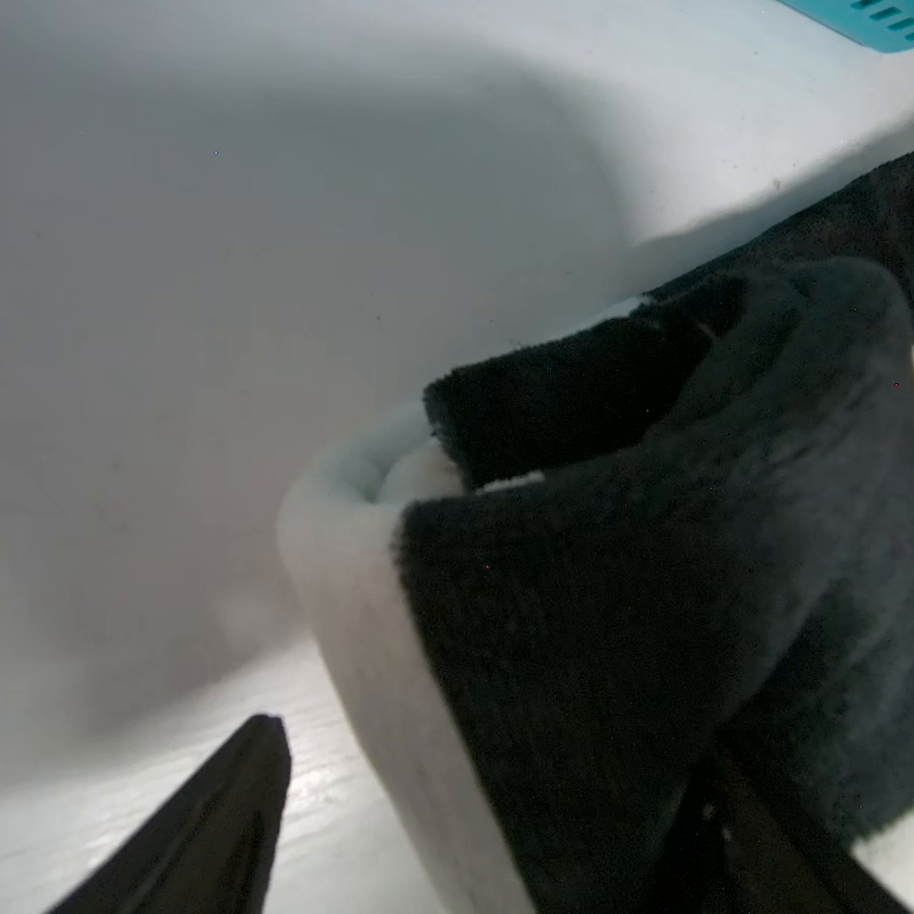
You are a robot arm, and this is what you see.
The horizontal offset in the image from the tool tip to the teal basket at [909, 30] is 140mm right.
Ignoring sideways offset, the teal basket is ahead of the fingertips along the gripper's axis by 148mm.
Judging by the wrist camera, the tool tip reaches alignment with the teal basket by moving up.
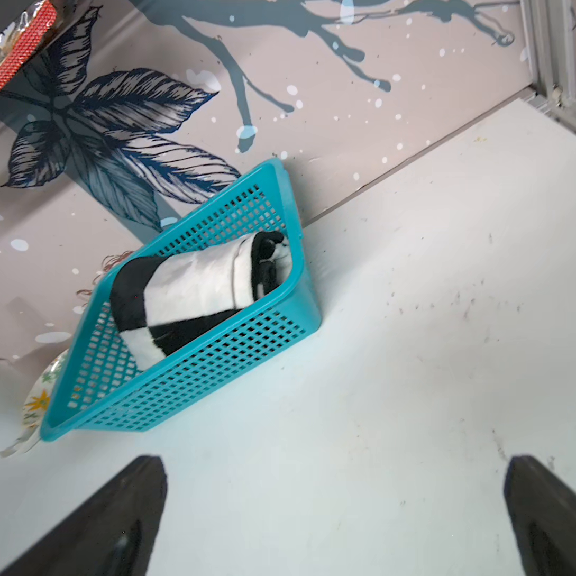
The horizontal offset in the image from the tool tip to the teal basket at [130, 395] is 227mm left.
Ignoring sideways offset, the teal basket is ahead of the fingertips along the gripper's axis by 235mm.
